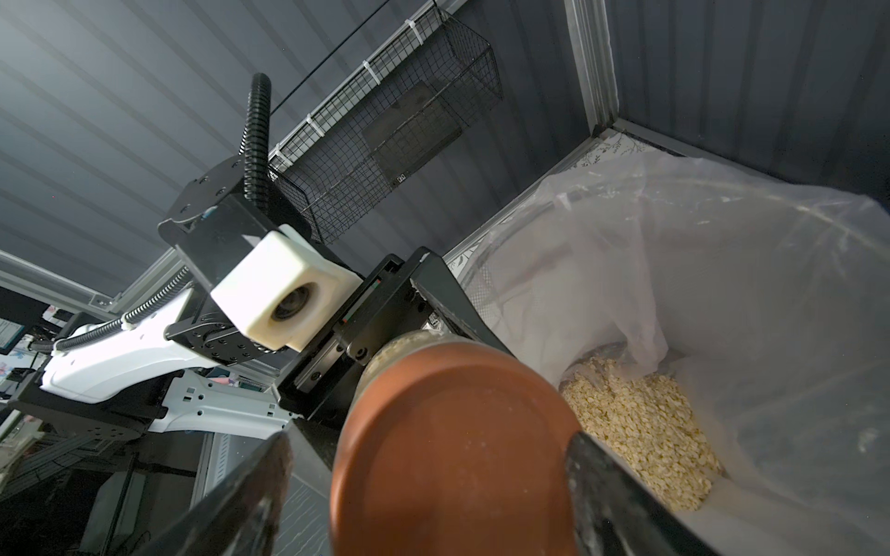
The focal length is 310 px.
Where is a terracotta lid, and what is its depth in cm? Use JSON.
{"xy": [459, 429], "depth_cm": 8.8}
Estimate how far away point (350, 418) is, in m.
0.092
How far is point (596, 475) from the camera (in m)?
0.077
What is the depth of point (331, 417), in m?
0.180
